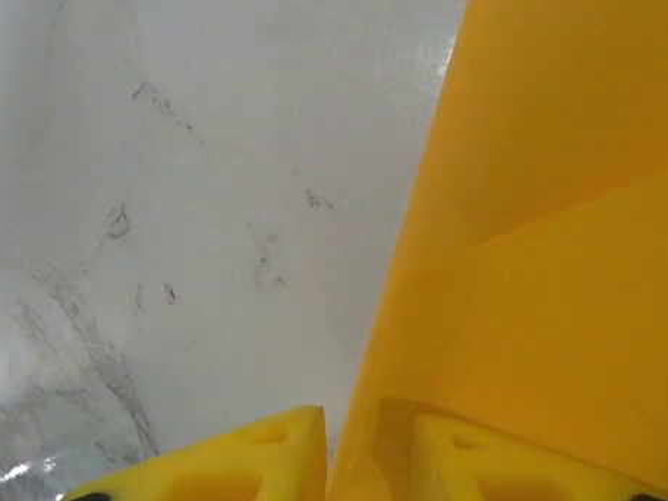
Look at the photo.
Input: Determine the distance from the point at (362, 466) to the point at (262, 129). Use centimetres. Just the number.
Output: 6.2
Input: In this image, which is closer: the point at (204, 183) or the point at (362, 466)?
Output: point at (362, 466)
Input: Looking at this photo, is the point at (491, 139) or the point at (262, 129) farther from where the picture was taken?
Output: point at (262, 129)
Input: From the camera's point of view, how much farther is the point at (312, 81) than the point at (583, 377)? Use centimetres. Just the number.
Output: 2.7
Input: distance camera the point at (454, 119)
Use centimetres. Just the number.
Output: 7.7
